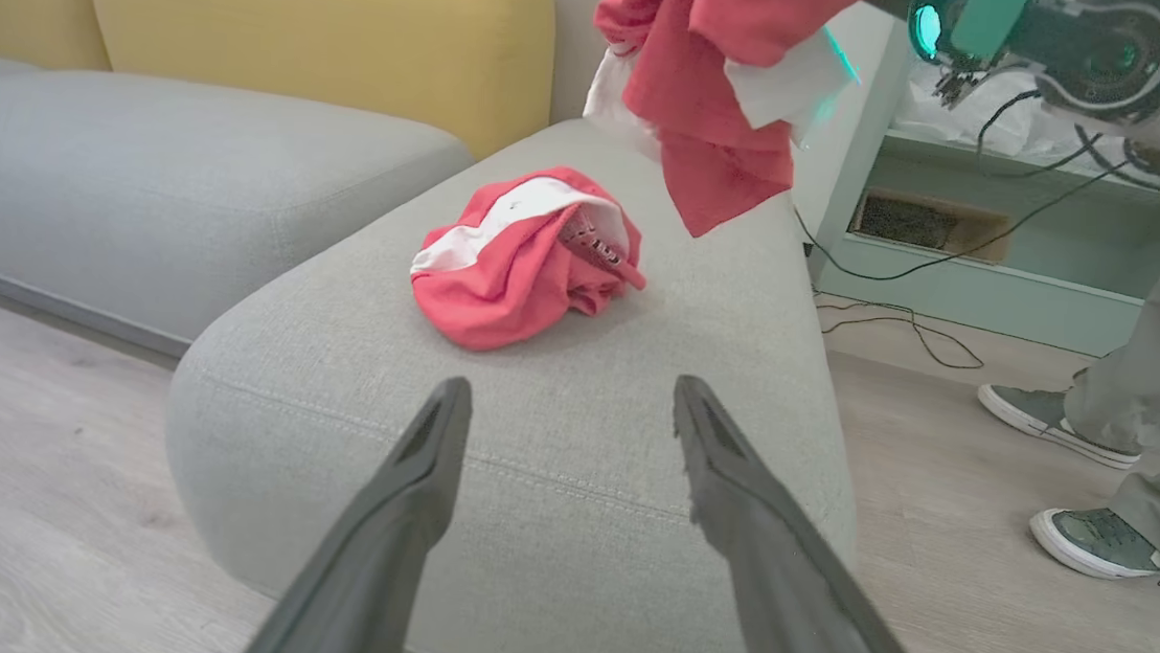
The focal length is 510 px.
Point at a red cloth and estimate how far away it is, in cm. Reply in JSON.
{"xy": [535, 259], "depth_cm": 35.7}
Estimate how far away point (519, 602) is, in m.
0.35
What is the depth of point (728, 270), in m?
0.55
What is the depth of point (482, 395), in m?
0.36
